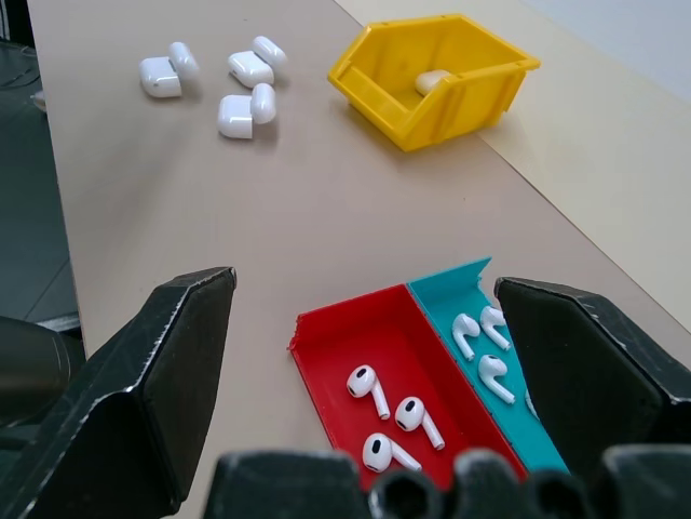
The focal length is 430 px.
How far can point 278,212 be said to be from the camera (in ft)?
1.081

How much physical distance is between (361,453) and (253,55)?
39.7cm

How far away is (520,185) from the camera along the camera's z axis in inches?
15.87

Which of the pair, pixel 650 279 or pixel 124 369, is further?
pixel 650 279

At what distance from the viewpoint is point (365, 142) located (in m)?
0.406

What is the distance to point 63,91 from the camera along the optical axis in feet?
1.282

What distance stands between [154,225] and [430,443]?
0.230 meters

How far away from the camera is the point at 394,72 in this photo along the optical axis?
0.456m

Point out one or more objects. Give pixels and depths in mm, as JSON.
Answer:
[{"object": "white cases", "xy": [241, 114], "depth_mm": 372}]

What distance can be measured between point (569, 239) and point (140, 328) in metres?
0.376

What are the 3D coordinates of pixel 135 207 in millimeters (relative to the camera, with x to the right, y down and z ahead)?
(-149, -37, 309)

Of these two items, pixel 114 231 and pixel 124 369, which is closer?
pixel 124 369

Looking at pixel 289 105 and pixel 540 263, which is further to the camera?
pixel 289 105

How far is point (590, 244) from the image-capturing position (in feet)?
1.189

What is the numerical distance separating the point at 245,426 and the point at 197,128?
0.898 feet

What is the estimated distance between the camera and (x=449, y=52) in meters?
0.472

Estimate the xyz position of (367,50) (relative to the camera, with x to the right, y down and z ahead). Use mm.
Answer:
(27, -203, 417)

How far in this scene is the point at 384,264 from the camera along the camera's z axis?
1.018ft
